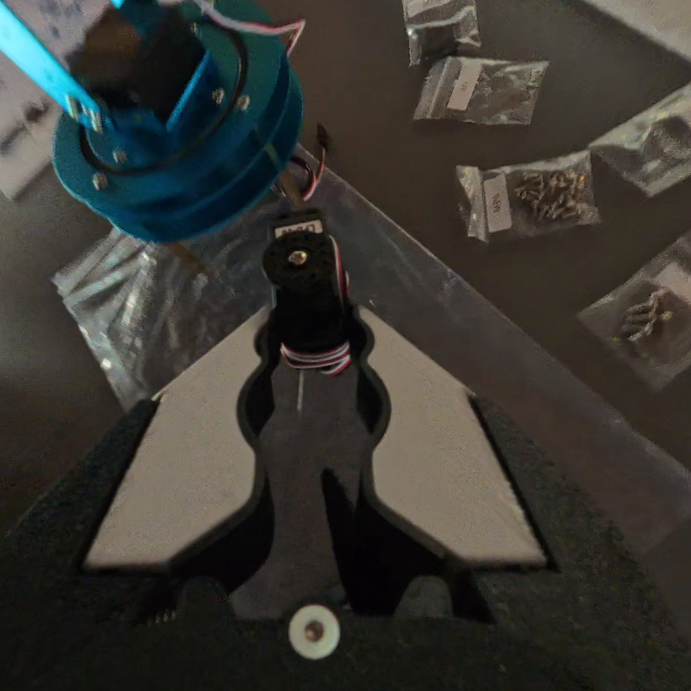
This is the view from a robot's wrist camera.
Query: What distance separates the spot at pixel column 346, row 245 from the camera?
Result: ~23.1 centimeters
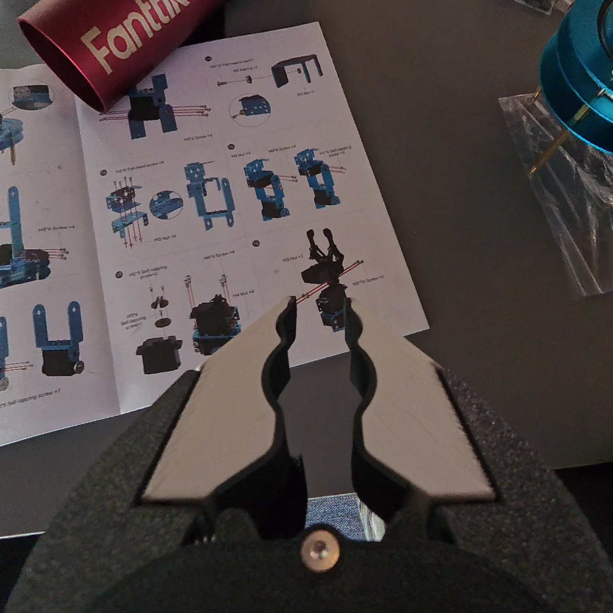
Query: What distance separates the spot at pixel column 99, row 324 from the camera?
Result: ~23.3 centimeters
